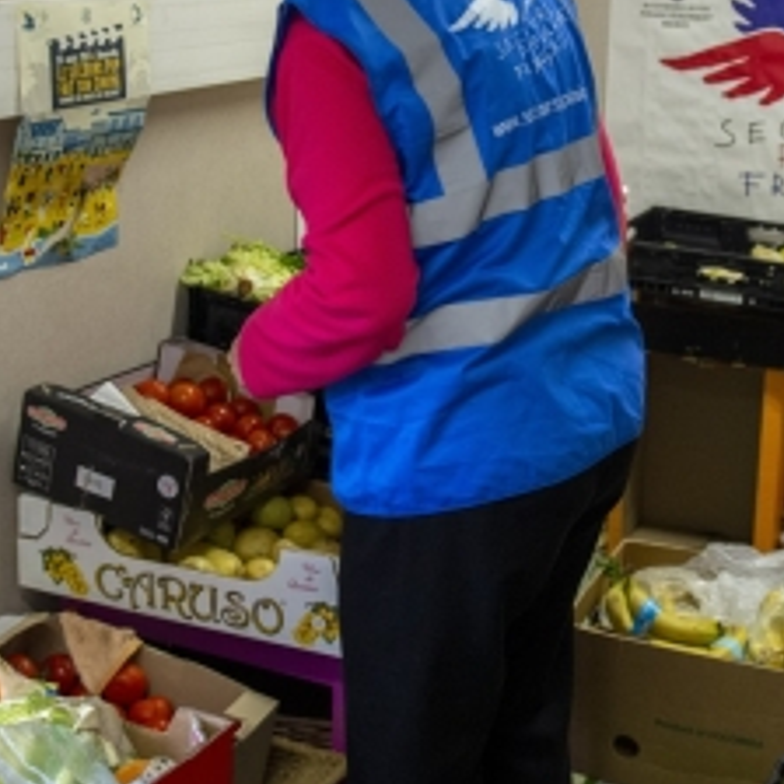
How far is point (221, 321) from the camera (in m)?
3.012
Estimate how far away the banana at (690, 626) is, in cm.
275.4
